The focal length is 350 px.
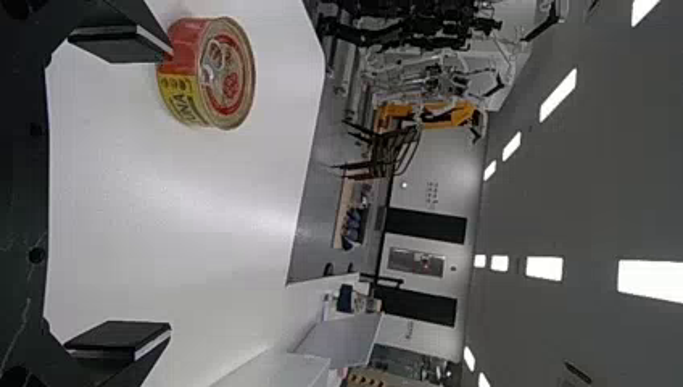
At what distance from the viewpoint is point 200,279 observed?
325mm

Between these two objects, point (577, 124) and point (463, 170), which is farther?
point (463, 170)

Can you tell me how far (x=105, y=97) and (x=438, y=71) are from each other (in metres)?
3.777

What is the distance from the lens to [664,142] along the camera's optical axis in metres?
2.682

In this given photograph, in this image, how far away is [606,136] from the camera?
3603 millimetres

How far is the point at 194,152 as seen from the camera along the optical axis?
0.294 metres

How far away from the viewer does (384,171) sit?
4094mm

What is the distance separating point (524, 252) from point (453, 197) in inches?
130.41

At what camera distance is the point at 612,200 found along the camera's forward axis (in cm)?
329.2

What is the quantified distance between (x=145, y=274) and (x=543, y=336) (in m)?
5.260

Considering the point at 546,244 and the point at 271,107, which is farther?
the point at 546,244

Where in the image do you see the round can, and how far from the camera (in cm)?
[218, 74], 24.1 cm

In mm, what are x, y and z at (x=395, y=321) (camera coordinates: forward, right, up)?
(9347, 1438, -3481)

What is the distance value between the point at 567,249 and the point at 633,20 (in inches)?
97.60

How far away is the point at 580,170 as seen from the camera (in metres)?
4.070

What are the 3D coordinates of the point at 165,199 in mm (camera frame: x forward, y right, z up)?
(268, -136, -5)

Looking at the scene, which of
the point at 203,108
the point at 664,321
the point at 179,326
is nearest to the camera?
the point at 203,108

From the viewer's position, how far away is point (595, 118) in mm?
3909
